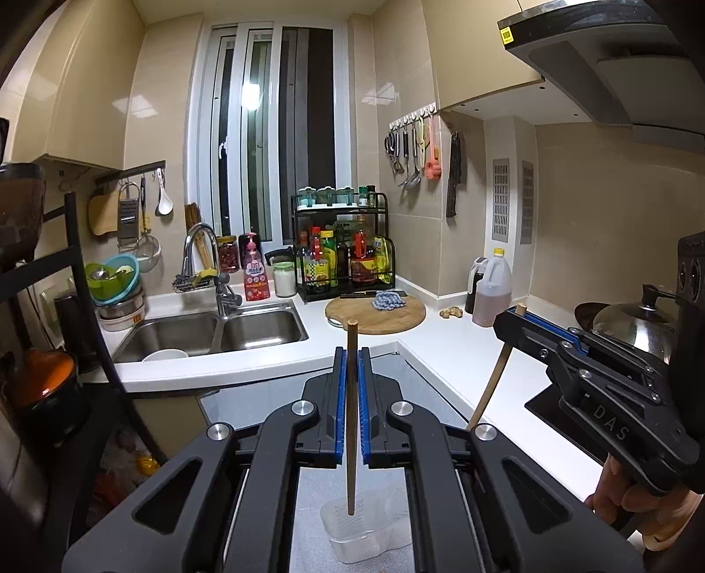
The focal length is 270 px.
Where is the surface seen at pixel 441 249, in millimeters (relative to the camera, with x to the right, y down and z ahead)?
(291, -126, 863)

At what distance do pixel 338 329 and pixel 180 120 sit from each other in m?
1.089

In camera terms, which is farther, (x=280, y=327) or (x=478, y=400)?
(x=280, y=327)

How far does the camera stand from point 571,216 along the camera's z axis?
0.672 meters

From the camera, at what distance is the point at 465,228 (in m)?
0.872

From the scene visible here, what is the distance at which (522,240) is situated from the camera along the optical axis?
2.657 feet

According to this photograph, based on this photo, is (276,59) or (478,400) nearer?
(478,400)

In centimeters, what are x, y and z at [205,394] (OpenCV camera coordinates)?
(-39.1, 28.3, 59.9)

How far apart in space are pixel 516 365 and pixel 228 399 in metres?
0.724

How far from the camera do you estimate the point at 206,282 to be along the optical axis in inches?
35.80

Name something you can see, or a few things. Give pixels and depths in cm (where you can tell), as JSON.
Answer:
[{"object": "lidded pot", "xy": [630, 322]}, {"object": "clear plastic holder", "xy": [353, 533]}, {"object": "double sink", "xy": [212, 331]}, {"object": "oil jug", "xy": [491, 289], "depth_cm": 76.9}, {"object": "wooden chopstick", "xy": [351, 441]}, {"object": "round cutting board", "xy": [377, 313], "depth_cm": 89.9}]

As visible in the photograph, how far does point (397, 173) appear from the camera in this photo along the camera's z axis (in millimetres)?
1033

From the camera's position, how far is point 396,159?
101.0 cm

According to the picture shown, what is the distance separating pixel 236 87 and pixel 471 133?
1.068 metres

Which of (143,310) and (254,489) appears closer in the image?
(254,489)

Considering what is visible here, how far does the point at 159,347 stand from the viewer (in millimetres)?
890

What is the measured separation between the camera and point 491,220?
2.881ft

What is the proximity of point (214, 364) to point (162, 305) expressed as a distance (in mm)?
608
